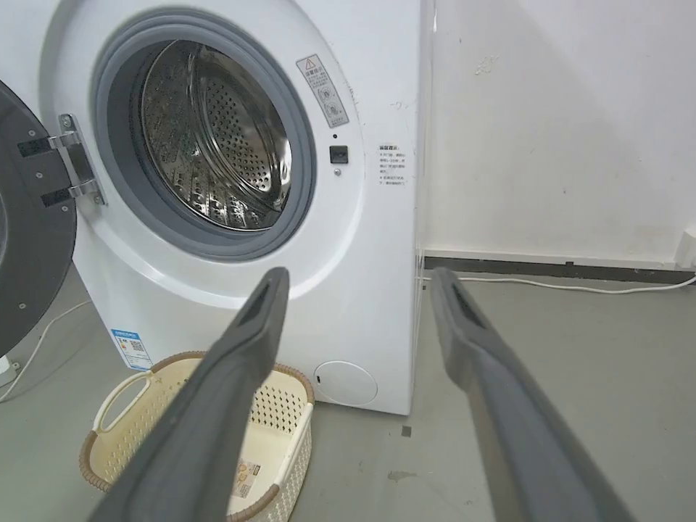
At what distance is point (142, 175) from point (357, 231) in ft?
1.263

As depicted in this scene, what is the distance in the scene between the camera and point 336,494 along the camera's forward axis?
1.801 feet

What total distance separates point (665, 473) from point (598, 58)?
0.816 meters

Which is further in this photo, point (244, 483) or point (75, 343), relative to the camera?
point (75, 343)

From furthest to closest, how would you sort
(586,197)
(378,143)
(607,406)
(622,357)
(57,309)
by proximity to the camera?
(57,309) > (586,197) > (622,357) > (607,406) > (378,143)

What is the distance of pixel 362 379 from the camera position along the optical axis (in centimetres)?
61.3

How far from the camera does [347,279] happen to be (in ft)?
1.708

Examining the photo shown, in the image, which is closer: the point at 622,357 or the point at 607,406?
the point at 607,406

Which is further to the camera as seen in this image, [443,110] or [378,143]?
[443,110]

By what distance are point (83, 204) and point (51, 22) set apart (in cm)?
25.6

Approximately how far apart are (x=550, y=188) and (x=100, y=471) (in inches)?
42.22

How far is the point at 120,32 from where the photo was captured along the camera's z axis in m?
0.474

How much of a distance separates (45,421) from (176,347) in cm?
33.0

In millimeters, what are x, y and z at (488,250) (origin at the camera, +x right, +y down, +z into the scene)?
(399, -32, 1012)

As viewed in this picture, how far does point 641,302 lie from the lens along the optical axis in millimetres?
896

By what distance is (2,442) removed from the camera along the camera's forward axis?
2.157ft

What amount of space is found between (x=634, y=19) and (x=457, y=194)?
1.615 ft

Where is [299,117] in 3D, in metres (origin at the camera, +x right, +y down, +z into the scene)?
(-0.060, -0.178, 0.454)

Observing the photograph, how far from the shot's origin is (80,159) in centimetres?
55.6

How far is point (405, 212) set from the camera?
0.454 m

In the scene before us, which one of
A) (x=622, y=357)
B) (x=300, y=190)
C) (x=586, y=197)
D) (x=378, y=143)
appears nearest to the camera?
(x=378, y=143)

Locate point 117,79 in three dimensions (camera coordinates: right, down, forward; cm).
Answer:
(-32.2, -25.4, 51.1)

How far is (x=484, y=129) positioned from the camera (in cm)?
87.9
